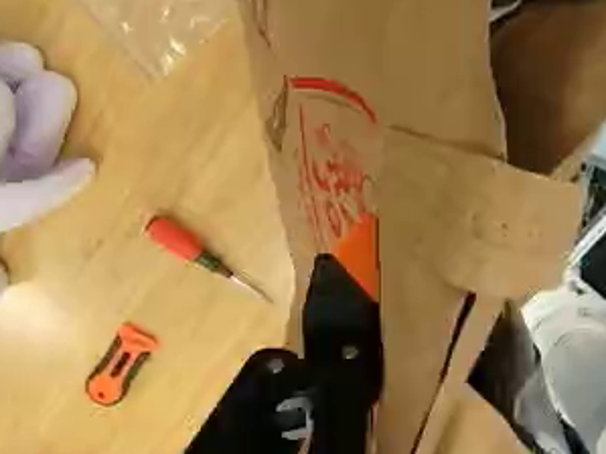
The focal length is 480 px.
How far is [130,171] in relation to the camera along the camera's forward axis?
574 mm

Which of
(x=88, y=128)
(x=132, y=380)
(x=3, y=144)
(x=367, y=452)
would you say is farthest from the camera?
(x=132, y=380)

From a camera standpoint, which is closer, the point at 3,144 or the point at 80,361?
the point at 3,144

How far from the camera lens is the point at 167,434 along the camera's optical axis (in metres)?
0.68

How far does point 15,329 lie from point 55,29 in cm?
36.1

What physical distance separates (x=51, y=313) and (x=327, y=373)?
0.60m

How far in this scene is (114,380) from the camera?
64.6cm

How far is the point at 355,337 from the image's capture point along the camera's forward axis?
12.9 cm

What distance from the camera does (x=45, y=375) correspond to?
674 millimetres

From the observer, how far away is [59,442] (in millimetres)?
704

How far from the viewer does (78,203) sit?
1.955 feet

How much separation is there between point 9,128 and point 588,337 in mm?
754

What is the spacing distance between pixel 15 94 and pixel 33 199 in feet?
0.40

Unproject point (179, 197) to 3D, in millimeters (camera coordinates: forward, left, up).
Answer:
(575, 137, 36)

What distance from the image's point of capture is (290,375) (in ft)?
0.43

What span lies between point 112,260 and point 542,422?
22.50 inches

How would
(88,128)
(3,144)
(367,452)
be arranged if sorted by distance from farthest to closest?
1. (88,128)
2. (3,144)
3. (367,452)

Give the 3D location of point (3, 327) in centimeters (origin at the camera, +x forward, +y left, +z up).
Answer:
(66.1, 35.4, -11.5)

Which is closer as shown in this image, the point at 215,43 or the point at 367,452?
the point at 367,452

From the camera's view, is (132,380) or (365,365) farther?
(132,380)

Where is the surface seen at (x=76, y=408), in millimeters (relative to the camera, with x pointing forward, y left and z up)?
(684, 275, -219)

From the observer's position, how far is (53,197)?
1.685 feet

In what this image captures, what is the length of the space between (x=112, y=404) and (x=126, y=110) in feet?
1.17
